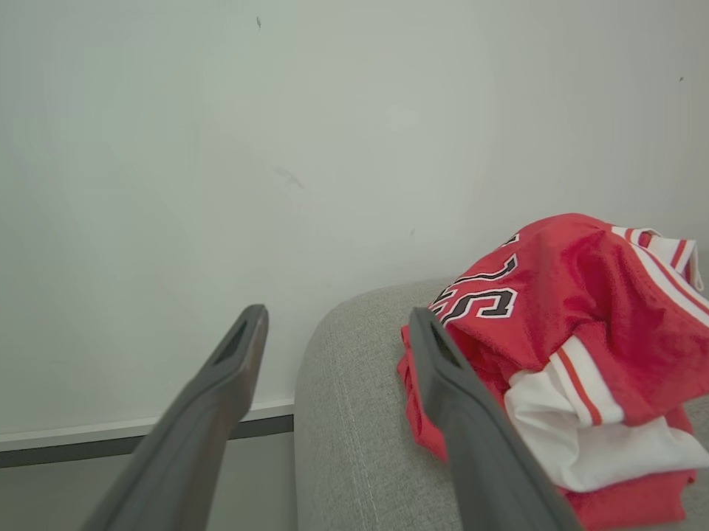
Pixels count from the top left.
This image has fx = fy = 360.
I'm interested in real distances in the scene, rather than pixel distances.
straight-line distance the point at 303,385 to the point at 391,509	0.172 m
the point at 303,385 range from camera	0.333 m
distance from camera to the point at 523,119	0.479 m
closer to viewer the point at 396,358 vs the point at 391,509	the point at 391,509
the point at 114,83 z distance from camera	0.374 m
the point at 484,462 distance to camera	0.060 m
